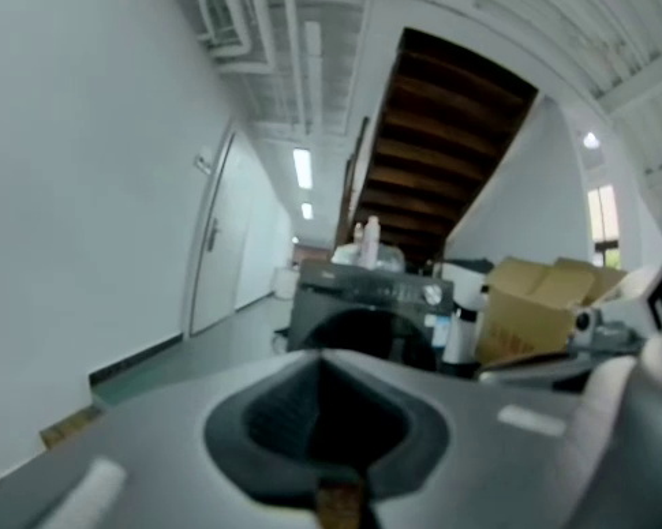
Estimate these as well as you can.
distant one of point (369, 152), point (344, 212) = point (344, 212)
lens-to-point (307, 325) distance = 0.711 meters
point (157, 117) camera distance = 0.770 meters
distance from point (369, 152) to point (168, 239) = 1.765 meters
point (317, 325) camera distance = 0.682 meters
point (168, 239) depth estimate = 1.155 meters
